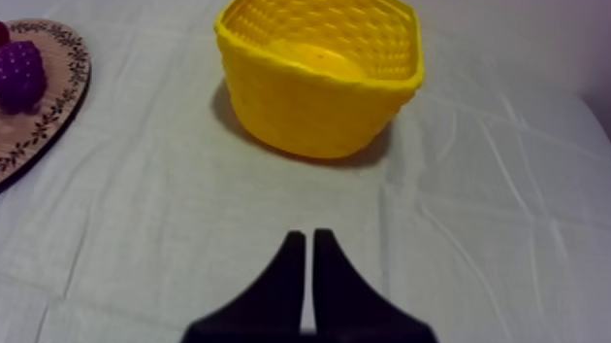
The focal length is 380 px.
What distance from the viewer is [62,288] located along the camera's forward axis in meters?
0.22

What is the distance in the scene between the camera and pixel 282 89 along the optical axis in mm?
276

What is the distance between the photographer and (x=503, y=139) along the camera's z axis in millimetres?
451

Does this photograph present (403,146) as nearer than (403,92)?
No

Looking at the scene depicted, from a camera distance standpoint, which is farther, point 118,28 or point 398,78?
point 118,28

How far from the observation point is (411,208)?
1.110 ft

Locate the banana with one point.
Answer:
[317, 58]

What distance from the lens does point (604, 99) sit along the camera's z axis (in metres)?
0.65

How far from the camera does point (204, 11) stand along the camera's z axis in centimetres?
47.6

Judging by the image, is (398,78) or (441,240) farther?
(398,78)

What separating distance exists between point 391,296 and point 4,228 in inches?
12.42

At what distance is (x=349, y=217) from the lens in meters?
0.32

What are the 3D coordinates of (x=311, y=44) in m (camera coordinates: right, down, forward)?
(0.007, -0.158, 0.452)

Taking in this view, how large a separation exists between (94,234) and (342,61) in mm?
339

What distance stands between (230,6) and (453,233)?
11.30 inches

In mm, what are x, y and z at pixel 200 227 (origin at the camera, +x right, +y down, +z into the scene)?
(-81, 43, 279)

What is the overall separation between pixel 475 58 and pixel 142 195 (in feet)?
1.84

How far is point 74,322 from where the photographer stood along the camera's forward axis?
207mm
